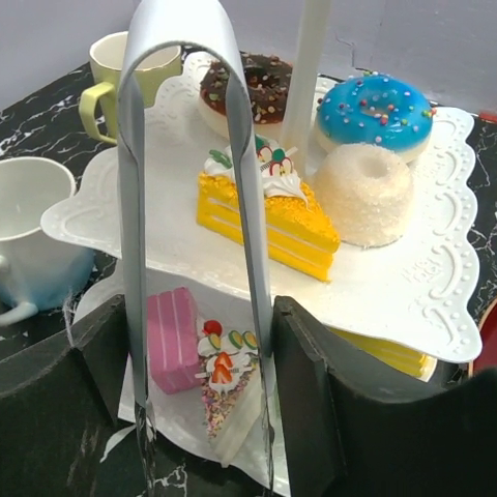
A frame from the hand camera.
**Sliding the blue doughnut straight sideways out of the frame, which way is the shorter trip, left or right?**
right

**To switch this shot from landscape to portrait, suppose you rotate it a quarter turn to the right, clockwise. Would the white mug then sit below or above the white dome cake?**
above

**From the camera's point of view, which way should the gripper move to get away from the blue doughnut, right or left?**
left

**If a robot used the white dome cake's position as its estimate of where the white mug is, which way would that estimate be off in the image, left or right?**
right

